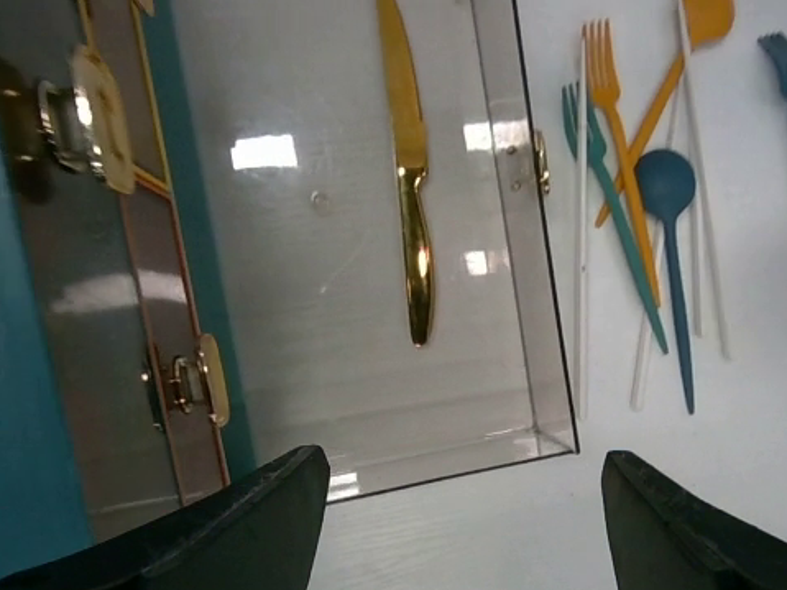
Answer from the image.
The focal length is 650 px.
Operator: If this photo were rotated 90 degrees clockwise, would the teal fork near (572,109) end up nearer the top or bottom?
A. top
B. bottom
Robot: B
Operator: If this shot were printed on clear film and looked at from the back, would the blue fork near (781,56) appear on the left or right of the teal fork near (572,109)?
A. right
B. left
Robot: B
Operator: In the camera image, which side of the orange fork near (613,115), right or left, is the one nearer the gripper?
A. left
B. right
Robot: A
Operator: If the arm on the image's left takes whichever of the two is further left, which does it take, the orange fork near (613,115) or the blue fork near (781,56)?
A. the blue fork
B. the orange fork
Robot: B
Operator: If the photo were mistakenly rotated 180 degrees and then flipped left-to-right, which side of centre would the blue spoon near (669,181) be on, left or right?
A. left
B. right
Robot: B
